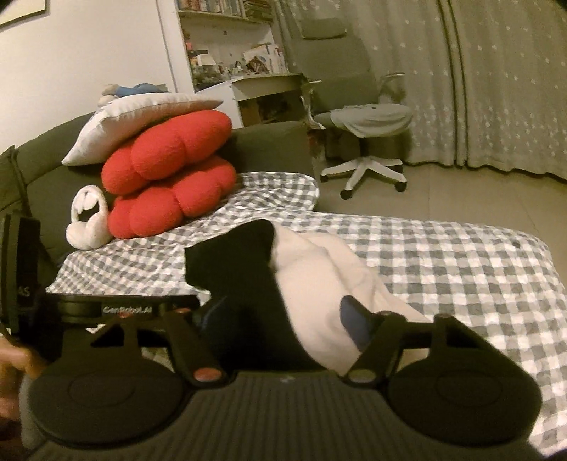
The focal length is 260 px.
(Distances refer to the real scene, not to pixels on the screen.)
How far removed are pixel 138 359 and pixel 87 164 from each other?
78.0 cm

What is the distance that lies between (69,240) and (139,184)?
266 mm

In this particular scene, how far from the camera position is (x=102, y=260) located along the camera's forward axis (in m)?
0.475

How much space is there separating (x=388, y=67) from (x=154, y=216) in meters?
1.587

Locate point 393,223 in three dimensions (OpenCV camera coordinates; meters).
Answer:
(0.168, -0.019, 0.380)

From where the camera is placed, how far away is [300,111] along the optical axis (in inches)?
67.39

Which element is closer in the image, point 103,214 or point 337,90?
point 103,214

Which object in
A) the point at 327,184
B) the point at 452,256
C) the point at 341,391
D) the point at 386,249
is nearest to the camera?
the point at 341,391

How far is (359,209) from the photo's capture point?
1.227m

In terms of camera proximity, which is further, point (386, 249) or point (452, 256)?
point (386, 249)

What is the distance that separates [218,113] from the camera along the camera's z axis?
0.588 m

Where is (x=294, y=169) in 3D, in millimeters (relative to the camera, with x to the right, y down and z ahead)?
(28, -176, 687)

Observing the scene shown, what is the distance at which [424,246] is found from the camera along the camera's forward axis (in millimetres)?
310

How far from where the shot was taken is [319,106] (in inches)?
54.03

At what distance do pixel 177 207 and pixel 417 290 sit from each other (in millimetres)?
469

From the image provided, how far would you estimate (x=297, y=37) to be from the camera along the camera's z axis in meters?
1.304

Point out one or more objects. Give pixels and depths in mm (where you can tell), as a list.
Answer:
- garment (319, 284)
- grey office chair (361, 117): 1096 mm
- white pillow (142, 121): 484 mm
- white plush toy (87, 222): 519 mm
- checked bedspread (461, 255): 274 mm

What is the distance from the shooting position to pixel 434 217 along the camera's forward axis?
3.405ft
